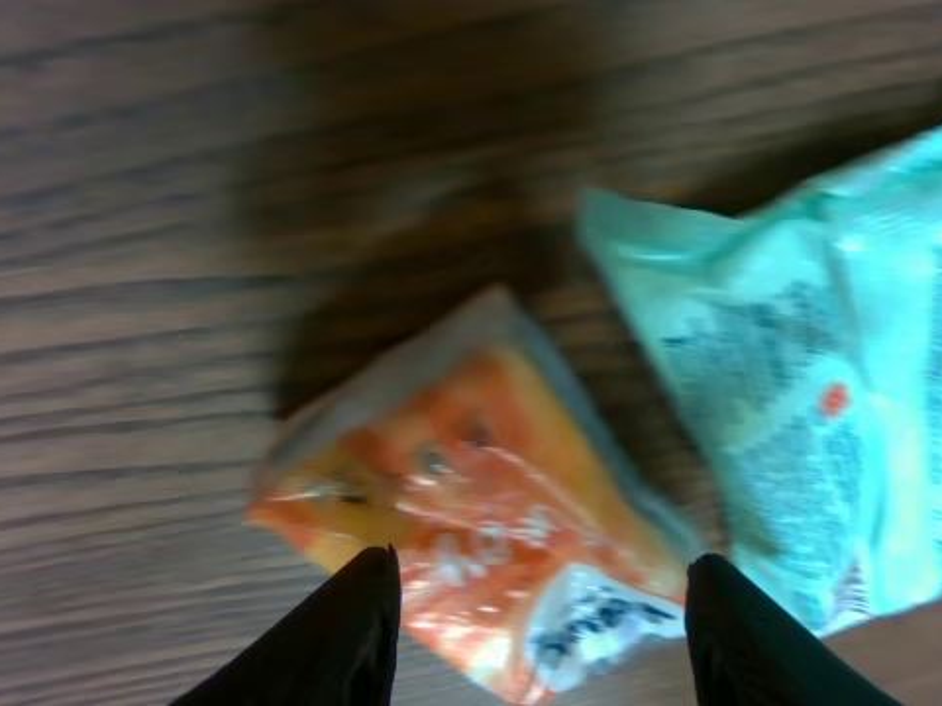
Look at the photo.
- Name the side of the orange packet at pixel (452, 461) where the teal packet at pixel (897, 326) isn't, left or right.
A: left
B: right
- A
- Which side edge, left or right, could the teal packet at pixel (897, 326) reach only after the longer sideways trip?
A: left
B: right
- A
